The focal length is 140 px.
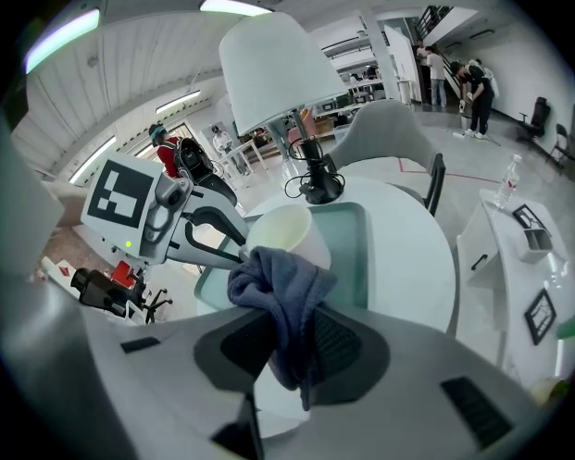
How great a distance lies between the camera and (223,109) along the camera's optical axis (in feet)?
12.139

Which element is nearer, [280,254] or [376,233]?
[280,254]

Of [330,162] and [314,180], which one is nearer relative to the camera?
[314,180]

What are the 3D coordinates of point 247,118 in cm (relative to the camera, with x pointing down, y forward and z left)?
(-16.6, 17.3, 6.0)

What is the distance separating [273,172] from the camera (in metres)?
2.868

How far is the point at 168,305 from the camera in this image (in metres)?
1.411

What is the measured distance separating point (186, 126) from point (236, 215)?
5.760 m

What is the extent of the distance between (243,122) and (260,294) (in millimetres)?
237

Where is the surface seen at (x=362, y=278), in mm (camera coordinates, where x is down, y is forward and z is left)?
(63, 164, -98)

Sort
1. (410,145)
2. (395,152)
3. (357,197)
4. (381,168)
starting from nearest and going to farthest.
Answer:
(357,197), (410,145), (395,152), (381,168)

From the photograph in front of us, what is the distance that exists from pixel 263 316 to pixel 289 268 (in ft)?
0.120

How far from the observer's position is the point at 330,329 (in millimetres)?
72

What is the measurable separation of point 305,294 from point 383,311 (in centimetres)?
11.4

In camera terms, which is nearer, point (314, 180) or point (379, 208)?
point (379, 208)

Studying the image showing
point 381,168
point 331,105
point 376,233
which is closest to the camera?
point 376,233

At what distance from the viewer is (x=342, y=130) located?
233.0 centimetres

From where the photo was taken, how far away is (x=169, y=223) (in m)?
0.132

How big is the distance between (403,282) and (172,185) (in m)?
0.284

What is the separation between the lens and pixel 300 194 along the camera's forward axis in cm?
36.2

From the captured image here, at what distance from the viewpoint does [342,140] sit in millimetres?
608

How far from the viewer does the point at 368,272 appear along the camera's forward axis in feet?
0.543

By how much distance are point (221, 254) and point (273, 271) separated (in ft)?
0.316

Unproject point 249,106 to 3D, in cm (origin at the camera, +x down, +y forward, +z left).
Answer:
(-17.7, 16.0, 5.5)
